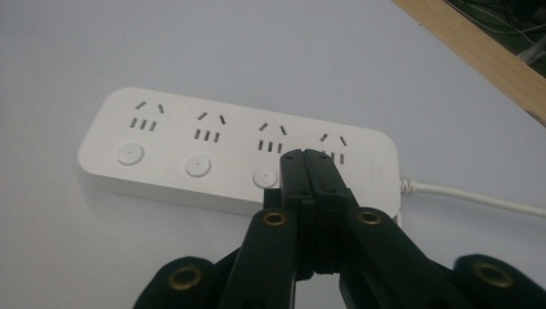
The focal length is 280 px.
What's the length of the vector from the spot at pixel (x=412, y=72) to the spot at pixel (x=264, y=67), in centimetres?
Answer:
15 centimetres
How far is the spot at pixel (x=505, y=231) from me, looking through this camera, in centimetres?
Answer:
21 centimetres
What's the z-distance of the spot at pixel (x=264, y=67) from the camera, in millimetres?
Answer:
258 millimetres
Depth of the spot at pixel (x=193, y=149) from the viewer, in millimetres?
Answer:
178 millimetres
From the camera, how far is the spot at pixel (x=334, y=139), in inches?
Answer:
8 inches
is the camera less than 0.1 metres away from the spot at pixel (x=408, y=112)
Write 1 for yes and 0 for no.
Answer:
0
